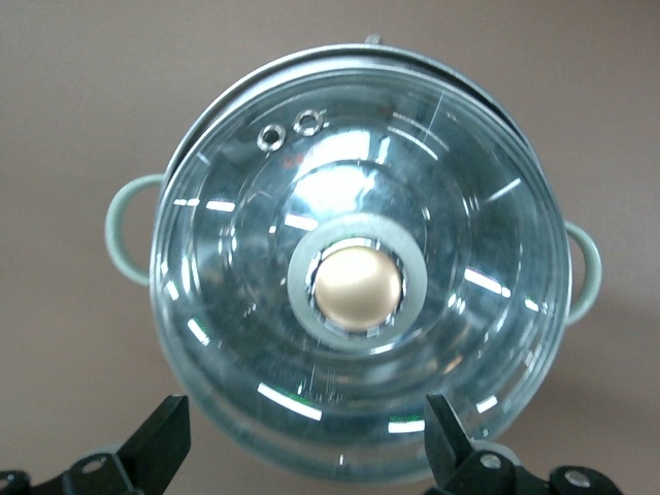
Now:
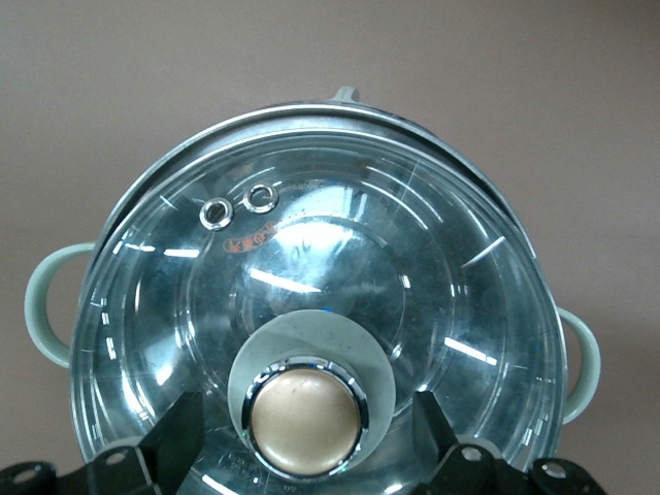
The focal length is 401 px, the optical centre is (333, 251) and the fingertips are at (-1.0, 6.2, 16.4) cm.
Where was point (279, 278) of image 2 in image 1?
[318, 203]
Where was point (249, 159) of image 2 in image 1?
[298, 92]
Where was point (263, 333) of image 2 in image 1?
[317, 231]
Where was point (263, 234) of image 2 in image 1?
[309, 155]
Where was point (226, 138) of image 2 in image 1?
[277, 76]
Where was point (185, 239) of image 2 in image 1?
[245, 159]
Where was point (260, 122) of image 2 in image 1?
[304, 62]
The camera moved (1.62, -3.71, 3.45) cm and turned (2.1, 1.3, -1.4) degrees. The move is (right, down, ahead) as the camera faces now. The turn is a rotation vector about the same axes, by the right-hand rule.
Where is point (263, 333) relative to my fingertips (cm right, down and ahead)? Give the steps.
Same point in image 1: (317, 231)
Lens distortion: small
With the camera's turn undone = (317, 231) rotated by (-2.1, -1.3, 1.4) degrees = (308, 245)
Shift in y = 245 − 333 = -88 px
Pixels from centre = 245 − 251 = -6 px
Depth = (focal length × move down − pixels from centre × move ahead) / shift = (401 × (-3.71) − (-6) × 3.45) / (-88) = (-1487.71 − (-20.7)) / (-88) = -1467.01 / (-88) = 16.7 cm
Right of the camera = (x − centre x) × depth / focal length = (263 − 333) × 16.7 / 401 = -2.9 cm
Down from the camera = (y − centre y) × depth / focal length = (333 − 251) × 16.7 / 401 = 3.4 cm
From the fingertips = (right, down, depth) − fingertips = (-2.9, 3.4, 16.7) − (-1.0, 6.2, 16.4) = (-1.9, -2.8, 0.3) cm
Between the fingers? no
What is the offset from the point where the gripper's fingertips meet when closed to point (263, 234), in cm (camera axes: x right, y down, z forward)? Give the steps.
Same point in image 1: (309, 155)
Lens distortion: small
With the camera's turn undone = (309, 155) rotated by (-2.1, -1.3, 1.4) degrees = (302, 170)
Shift in y = 170 − 234 = -64 px
Pixels from centre = 170 − 251 = -81 px
Depth = (focal length × move down − pixels from centre × move ahead) / shift = (401 × (-3.71) − (-81) × 3.45) / (-64) = (-1487.71 − (-279.45)) / (-64) = -1208.26 / (-64) = 18.9 cm
Right of the camera = (x − centre x) × depth / focal length = (263 − 333) × 18.9 / 401 = -3.3 cm
Down from the camera = (y − centre y) × depth / focal length = (234 − 251) × 18.9 / 401 = -0.8 cm
From the fingertips = (right, down, depth) − fingertips = (-3.3, -0.8, 18.9) − (-1.0, 6.2, 16.4) = (-2.3, -7.0, 2.5) cm
Between the fingers? no
